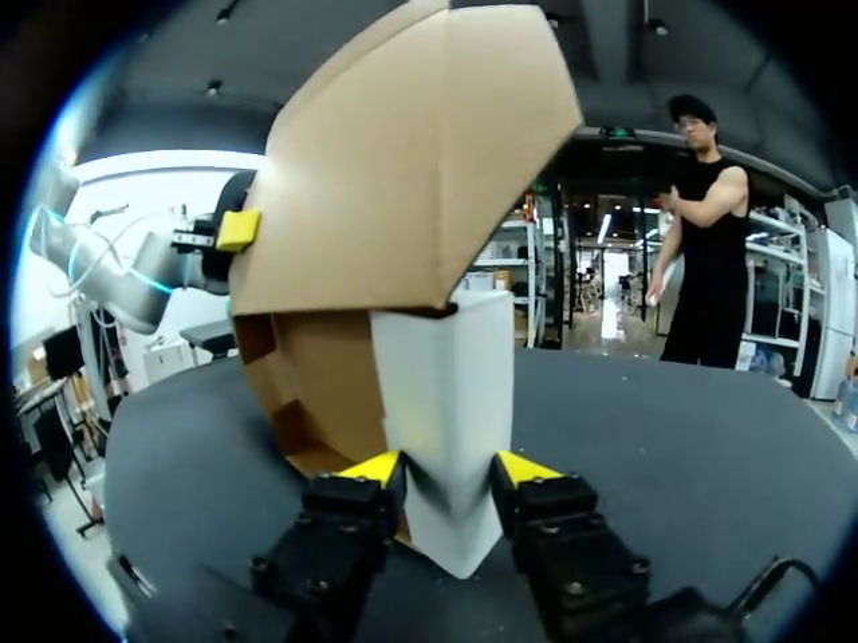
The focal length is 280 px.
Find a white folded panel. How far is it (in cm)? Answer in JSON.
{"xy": [449, 389], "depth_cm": 8.3}
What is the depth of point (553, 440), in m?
0.24
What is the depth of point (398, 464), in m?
0.10
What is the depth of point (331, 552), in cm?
4.9
